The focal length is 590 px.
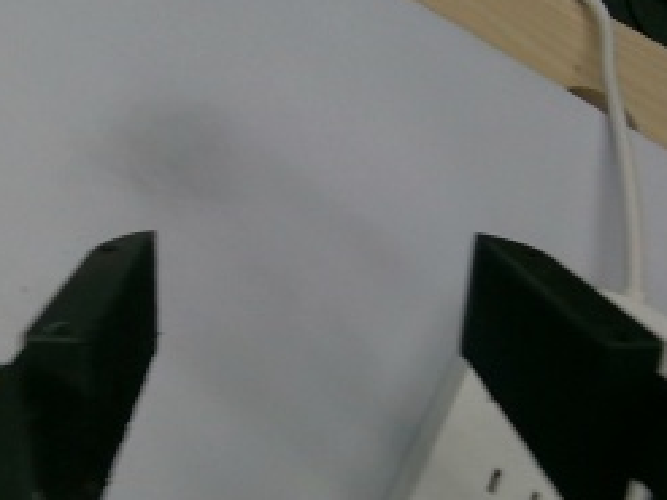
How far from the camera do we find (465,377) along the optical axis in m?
0.208

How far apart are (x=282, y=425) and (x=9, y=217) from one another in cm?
14.1

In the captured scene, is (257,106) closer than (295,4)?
Yes

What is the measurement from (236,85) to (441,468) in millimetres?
189

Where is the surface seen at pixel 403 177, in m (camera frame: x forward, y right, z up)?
(0.273, 0.031, 0.033)

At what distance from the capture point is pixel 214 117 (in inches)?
10.57

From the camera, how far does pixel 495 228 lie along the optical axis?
0.270 metres

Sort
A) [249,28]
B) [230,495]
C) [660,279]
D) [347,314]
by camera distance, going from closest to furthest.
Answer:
[230,495] → [347,314] → [660,279] → [249,28]

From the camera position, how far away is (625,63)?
1.086 feet

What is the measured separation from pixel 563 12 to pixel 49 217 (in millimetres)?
298

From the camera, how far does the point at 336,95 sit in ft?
0.937

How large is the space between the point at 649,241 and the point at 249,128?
0.609 ft

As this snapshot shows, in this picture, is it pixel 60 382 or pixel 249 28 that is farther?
pixel 249 28

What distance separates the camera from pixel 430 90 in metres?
0.297

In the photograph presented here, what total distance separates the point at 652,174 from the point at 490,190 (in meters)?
0.081

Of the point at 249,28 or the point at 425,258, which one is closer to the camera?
the point at 425,258

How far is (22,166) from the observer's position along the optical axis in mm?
241

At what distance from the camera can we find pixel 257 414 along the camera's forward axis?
8.55 inches

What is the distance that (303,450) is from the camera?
21.5 cm

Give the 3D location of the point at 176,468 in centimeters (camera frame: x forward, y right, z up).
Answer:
(20.4, -5.6, -7.7)

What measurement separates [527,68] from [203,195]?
0.182 metres

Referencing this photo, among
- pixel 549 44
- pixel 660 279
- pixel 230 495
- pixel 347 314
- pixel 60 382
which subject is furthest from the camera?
pixel 549 44

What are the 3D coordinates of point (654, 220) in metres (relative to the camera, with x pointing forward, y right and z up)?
(0.286, 0.143, 0.014)
